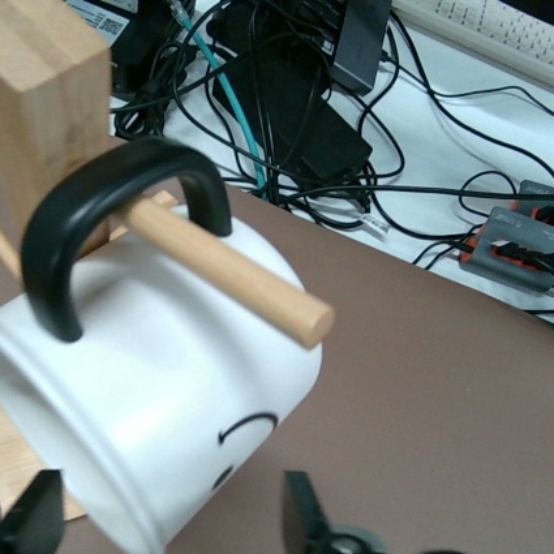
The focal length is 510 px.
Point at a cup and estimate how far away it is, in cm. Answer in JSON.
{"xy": [149, 403], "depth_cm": 12.8}
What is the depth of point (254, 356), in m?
0.144
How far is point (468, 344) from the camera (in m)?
0.498
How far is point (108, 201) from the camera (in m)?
0.115
